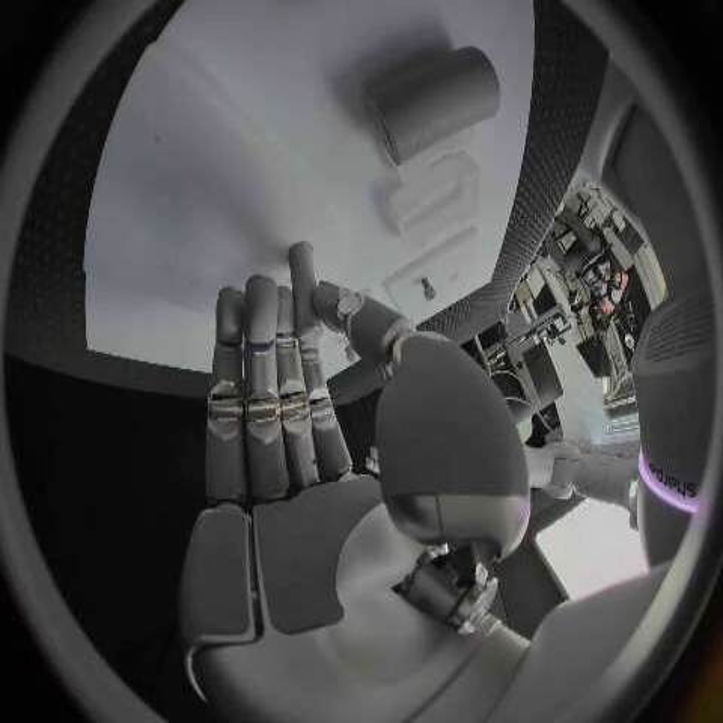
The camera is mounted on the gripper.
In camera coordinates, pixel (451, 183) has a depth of eleven centimetres.
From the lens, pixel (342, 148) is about nine centimetres away.
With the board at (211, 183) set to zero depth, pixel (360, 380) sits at forty-eight centimetres.
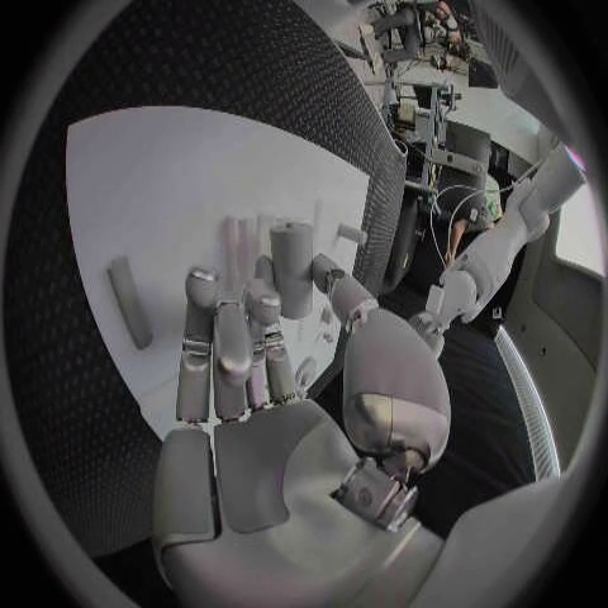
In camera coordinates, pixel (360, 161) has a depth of twenty-four centimetres.
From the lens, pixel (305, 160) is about sixteen centimetres away.
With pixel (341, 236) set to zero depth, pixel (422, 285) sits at one hundred eighty-four centimetres.
